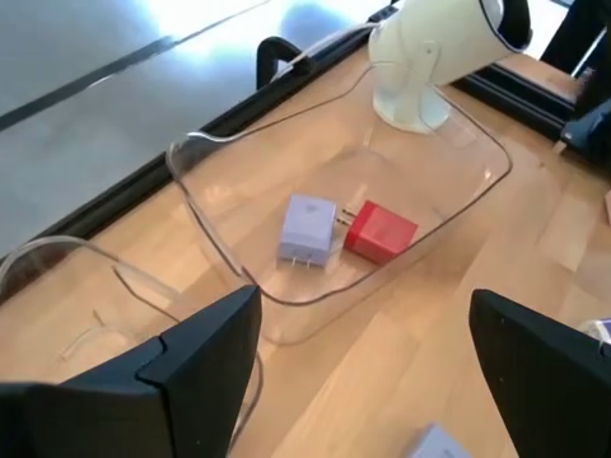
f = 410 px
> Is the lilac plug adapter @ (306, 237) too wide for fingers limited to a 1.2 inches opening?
Yes.
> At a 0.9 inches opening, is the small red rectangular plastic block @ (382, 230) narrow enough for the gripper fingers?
No.
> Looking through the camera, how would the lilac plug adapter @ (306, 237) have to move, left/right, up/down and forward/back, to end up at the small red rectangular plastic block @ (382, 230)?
2.8 inches right, 0.2 inches up, 0.7 inches forward.
